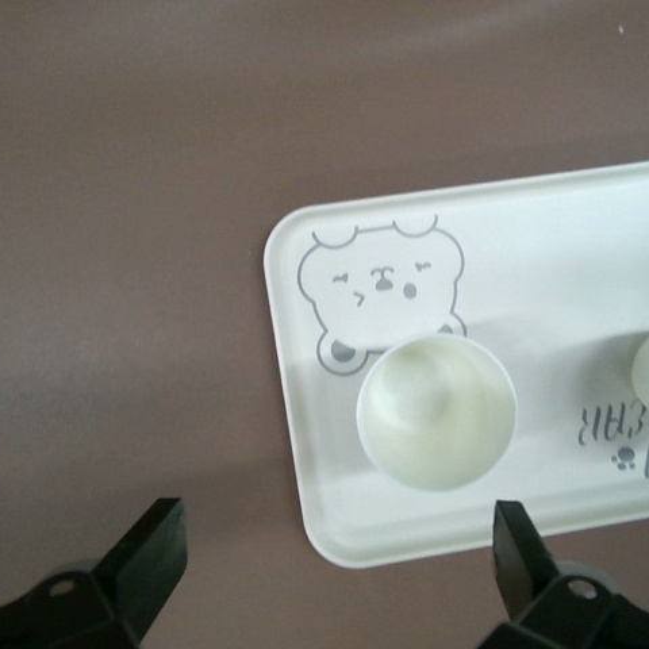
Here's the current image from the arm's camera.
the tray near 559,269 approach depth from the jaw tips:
17.5 centimetres
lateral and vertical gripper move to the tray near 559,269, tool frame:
12.8 centimetres right; 8.6 centimetres up
